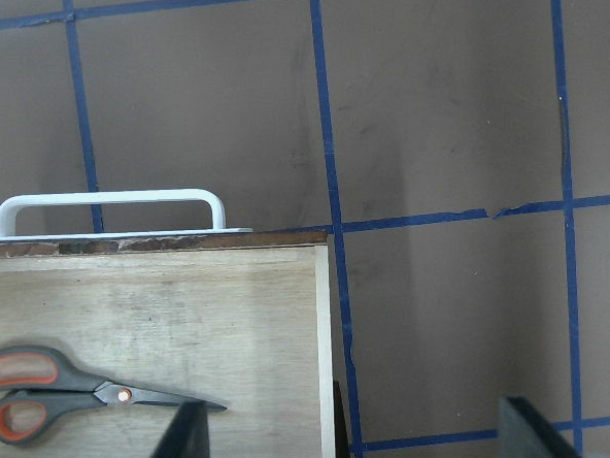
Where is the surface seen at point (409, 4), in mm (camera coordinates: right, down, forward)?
(102, -220, 464)

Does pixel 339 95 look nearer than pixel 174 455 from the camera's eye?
No

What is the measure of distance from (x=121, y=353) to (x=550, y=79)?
0.471 m

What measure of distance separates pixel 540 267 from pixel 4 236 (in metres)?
0.482

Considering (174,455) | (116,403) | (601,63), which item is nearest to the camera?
(174,455)

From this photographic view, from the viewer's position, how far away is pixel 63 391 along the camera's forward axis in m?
0.377

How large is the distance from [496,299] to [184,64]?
39.6cm

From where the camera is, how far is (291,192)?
48.5 cm

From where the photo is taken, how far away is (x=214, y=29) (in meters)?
0.470

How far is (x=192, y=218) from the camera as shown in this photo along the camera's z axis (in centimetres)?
49.1

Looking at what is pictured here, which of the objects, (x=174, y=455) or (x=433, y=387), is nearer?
(x=174, y=455)

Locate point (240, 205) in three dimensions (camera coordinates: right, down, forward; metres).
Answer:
(-0.066, -0.024, 0.488)

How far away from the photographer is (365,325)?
1.633ft

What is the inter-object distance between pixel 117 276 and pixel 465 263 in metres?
0.332

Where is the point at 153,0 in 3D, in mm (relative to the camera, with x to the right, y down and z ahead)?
(-148, -223, 468)

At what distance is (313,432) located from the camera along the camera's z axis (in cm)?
37.6

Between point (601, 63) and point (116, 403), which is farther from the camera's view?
point (601, 63)

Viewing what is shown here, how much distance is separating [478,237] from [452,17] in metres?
0.221

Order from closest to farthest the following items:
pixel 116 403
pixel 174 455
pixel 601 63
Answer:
1. pixel 174 455
2. pixel 116 403
3. pixel 601 63

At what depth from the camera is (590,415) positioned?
50.2cm

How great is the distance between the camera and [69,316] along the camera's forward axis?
1.256 ft

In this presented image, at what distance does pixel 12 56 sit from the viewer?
477mm

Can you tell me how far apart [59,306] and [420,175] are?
13.68 inches
